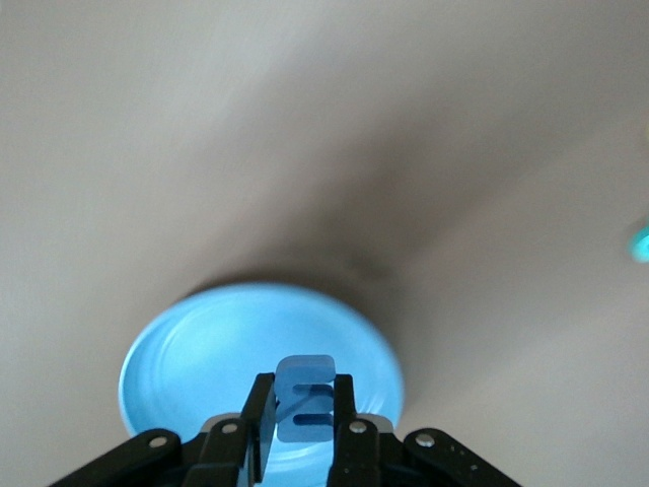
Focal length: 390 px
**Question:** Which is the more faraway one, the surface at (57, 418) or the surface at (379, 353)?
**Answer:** The surface at (57, 418)

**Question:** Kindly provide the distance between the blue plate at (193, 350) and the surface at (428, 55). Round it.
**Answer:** 10 inches

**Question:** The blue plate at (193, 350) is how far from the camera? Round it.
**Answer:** 11 inches

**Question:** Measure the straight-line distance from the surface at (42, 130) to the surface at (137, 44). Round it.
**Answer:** 3 inches

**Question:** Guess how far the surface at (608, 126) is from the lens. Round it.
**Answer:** 9 inches

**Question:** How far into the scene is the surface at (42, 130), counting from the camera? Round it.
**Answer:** 9 inches

